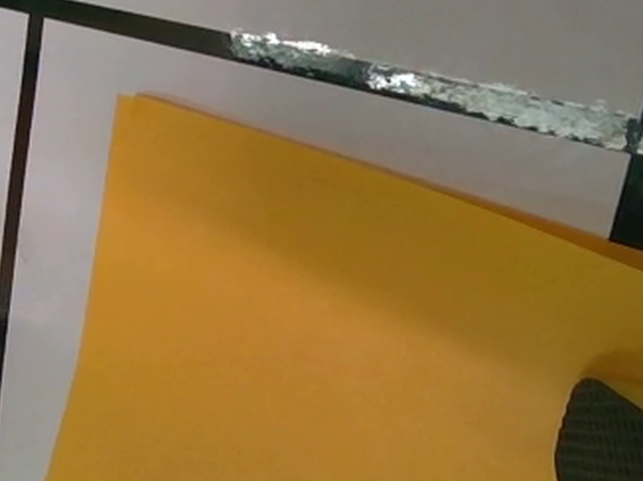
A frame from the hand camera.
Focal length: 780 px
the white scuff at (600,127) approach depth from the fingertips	1.3 cm.
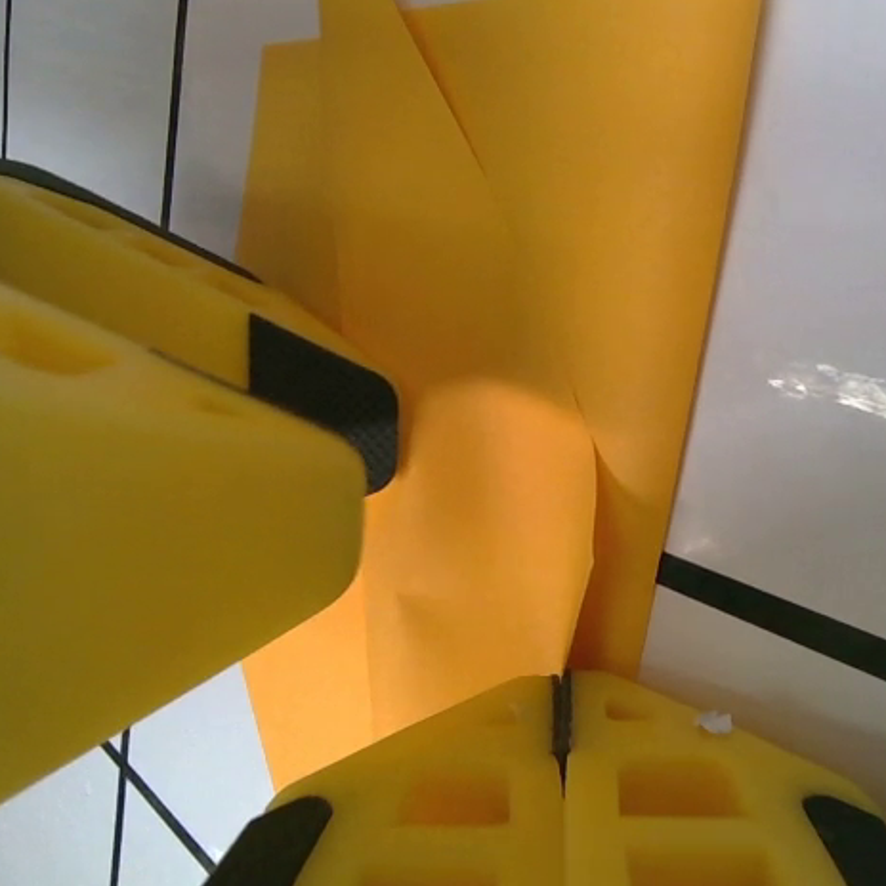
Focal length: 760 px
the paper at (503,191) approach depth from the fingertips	3.3 cm.
